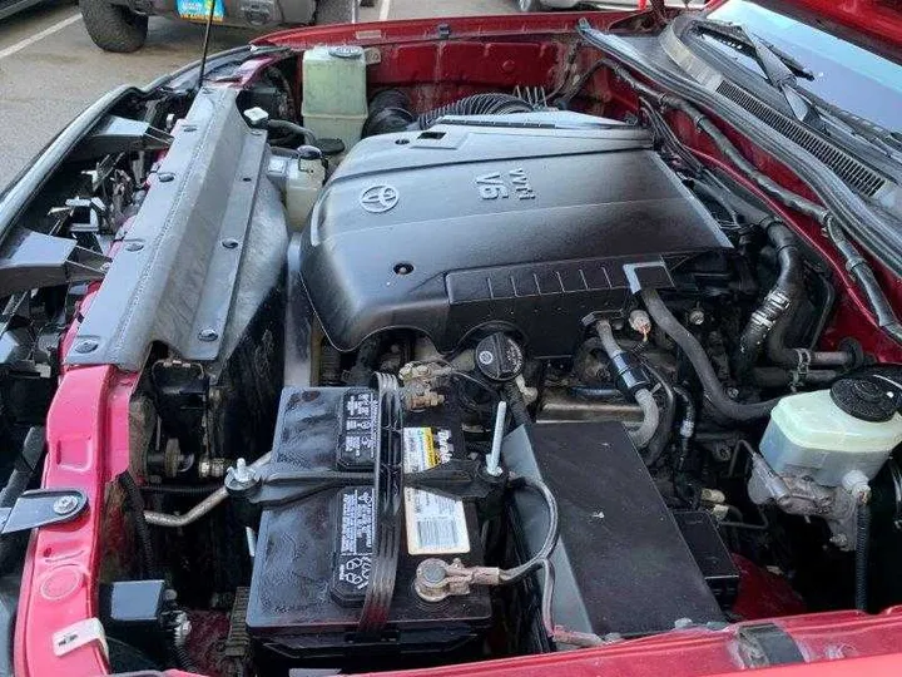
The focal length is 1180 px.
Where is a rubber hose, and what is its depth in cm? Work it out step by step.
Position in the image: (773, 297)
Edge pixels: (746, 374), (791, 232)
Apparent size = sqrt((791 - 746)^2 + (374 - 232)^2) = 149 px
Real size ≈ 15.6 cm
Distance from the camera = focal length * real size / apparent size = 1180 * 15.6 / 149 = 123.5 cm
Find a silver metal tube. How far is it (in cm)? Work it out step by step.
Position in the image: (199, 507)
Edge pixels: (154, 525), (271, 455)
Apparent size = sqrt((271 - 154)^2 + (525 - 455)^2) = 136 px
Real size ≈ 12.6 cm
Distance from the camera = focal length * real size / apparent size = 1180 * 12.6 / 136 = 109.3 cm
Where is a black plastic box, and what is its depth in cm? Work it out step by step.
Position in the image: (608, 533)
Edge pixels: (538, 425), (668, 628)
Apparent size = sqrt((668 - 538)^2 + (628 - 425)^2) = 241 px
Real size ≈ 21.2 cm
Distance from the camera = focal length * real size / apparent size = 1180 * 21.2 / 241 = 103.8 cm
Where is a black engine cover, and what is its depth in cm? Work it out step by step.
Position in the image: (496, 233)
Edge pixels: (305, 252), (703, 207)
Apparent size = sqrt((703 - 305)^2 + (252 - 207)^2) = 401 px
Real size ≈ 43.6 cm
Distance from the camera = focal length * real size / apparent size = 1180 * 43.6 / 401 = 128.3 cm
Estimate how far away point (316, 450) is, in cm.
106.7
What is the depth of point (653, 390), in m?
1.226
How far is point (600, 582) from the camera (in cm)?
99.5
